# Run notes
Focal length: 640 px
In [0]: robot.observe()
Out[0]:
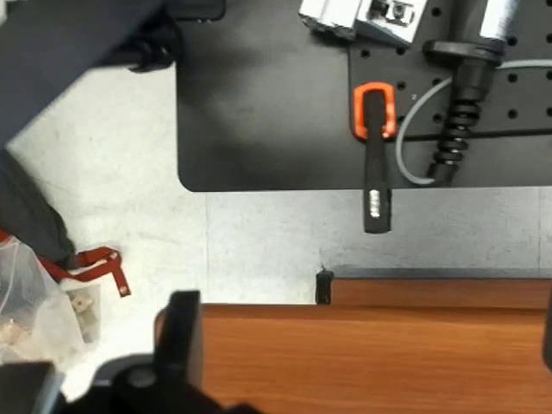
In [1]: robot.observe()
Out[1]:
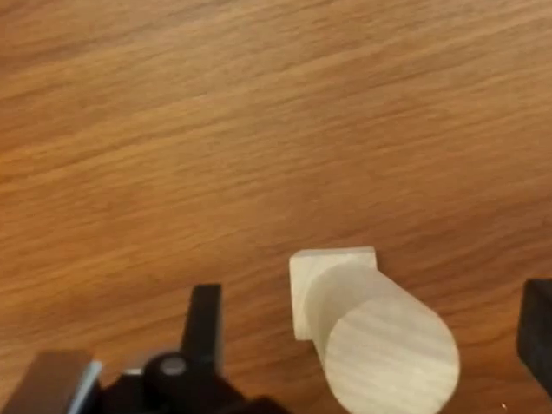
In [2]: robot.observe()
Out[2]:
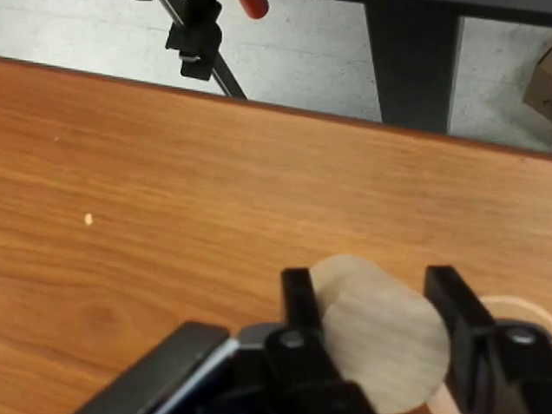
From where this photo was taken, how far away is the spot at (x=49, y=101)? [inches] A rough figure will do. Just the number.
13
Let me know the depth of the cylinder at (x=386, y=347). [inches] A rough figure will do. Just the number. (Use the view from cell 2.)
6
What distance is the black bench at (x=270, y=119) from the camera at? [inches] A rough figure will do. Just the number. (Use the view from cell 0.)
20
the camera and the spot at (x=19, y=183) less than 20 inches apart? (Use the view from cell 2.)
yes
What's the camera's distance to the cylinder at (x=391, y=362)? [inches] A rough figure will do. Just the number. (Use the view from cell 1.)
6
